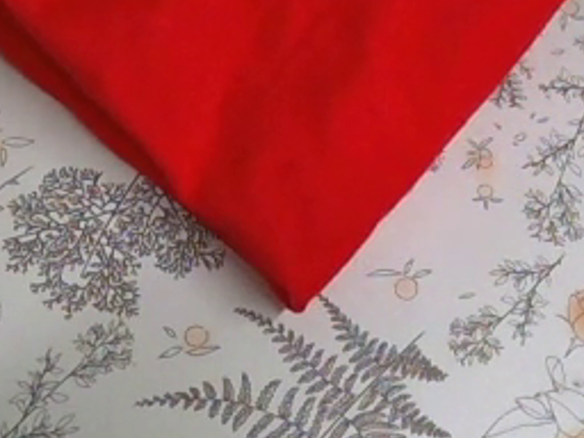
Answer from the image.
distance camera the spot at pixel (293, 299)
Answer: The depth is 28.6 cm.
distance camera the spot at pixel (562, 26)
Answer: The depth is 37.5 cm.
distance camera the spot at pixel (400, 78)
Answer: The depth is 32.3 cm.
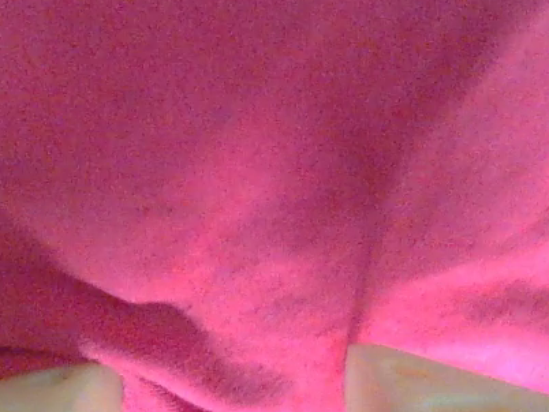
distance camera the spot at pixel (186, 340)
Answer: The depth is 9.2 cm.
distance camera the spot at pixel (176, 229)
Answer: The depth is 8.2 cm.
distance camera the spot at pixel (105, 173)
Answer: The depth is 7.4 cm.
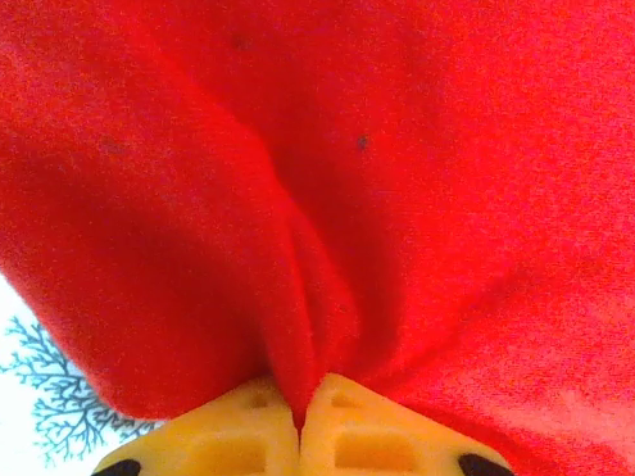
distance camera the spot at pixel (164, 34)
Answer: The depth is 7.6 cm.
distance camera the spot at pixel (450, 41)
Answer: The depth is 8.4 cm.
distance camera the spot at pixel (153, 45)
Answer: The depth is 7.5 cm.
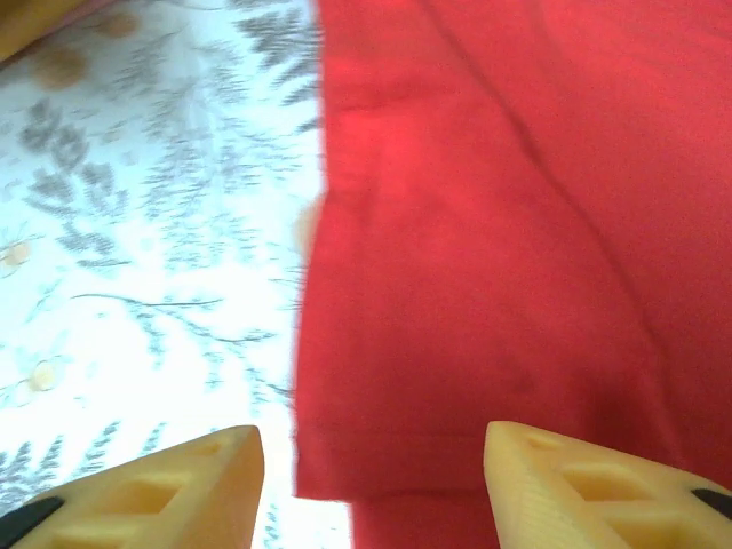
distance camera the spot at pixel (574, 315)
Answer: The depth is 16.5 cm.
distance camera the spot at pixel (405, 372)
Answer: The depth is 15.9 cm.
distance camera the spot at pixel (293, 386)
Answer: The depth is 16.8 cm.
